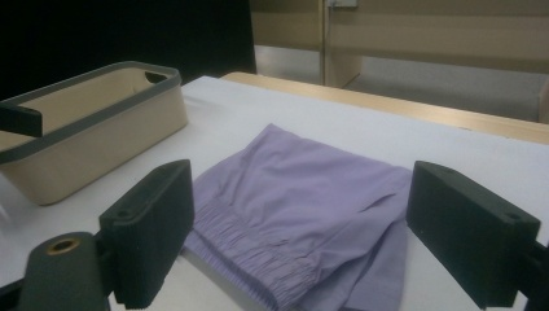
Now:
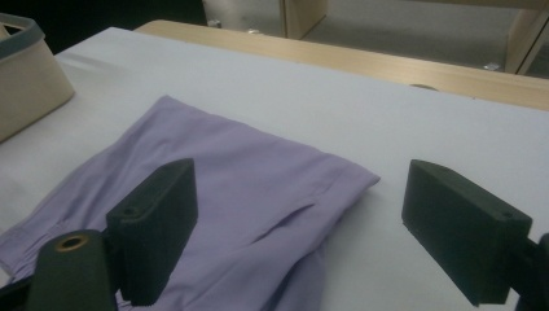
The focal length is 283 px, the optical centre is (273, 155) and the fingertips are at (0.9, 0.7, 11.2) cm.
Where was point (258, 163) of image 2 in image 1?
[346, 170]
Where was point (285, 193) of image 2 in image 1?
[370, 190]
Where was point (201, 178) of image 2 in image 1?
[308, 176]
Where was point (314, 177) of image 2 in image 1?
[392, 179]
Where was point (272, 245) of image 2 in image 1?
[373, 214]
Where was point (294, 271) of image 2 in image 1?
[388, 230]
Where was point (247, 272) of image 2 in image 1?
[359, 227]
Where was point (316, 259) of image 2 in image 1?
[400, 226]
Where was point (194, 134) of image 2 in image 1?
[296, 150]
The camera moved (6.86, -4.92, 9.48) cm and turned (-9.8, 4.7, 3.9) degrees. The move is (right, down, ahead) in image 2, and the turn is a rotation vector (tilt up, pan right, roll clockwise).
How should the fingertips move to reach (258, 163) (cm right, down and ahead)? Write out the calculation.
Same point in image 1: (346, 170)
Lens distortion: small
Corrected for the turn = (346, 170) rotated by (9.8, -4.7, -3.9) degrees = (321, 117)
Parallax in x = 321 - 258 = 63 px
Pixels from centre = 321 - 273 = 48 px
Depth = (focal length * move right - pixels from centre * move ahead) / parallax = (283 * 6.86 - 48 * 9.48) / 63 = (1941.38 - 455.04) / 63 = 1486.34 / 63 = 23.6 cm
Right of the camera = (x - centre x) * depth / focal length = (258 - 273) * 23.6 / 283 = -1.3 cm
Down from the camera = (y - centre y) * depth / focal length = (163 - 155) * 23.6 / 283 = 0.7 cm
From the fingertips = (right, down, depth) - fingertips = (-1.3, 0.7, 23.6) - (0.9, 0.7, 11.2) = (-2.2, 0.0, 12.4) cm
If I closed now, would that point be between the fingertips? no
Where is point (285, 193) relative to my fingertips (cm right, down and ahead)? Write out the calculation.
Same point in image 1: (370, 190)
Lens distortion: small
Corrected for the turn = (370, 190) rotated by (9.8, -4.7, -3.9) degrees = (345, 135)
Parallax in x = 345 - 285 = 60 px
Pixels from centre = 345 - 273 = 72 px
Depth = (focal length * move right - pixels from centre * move ahead) / parallax = (283 * 6.86 - 72 * 9.48) / 60 = (1941.38 - 682.56) / 60 = 1258.82 / 60 = 21.0 cm
Right of the camera = (x - centre x) * depth / focal length = (285 - 273) * 21.0 / 283 = 0.9 cm
Down from the camera = (y - centre y) * depth / focal length = (193 - 155) * 21.0 / 283 = 2.8 cm
From the fingertips = (right, down, depth) - fingertips = (0.9, 2.8, 21.0) - (0.9, 0.7, 11.2) = (0.0, 2.1, 9.8) cm
If I closed now, would that point be between the fingertips? no
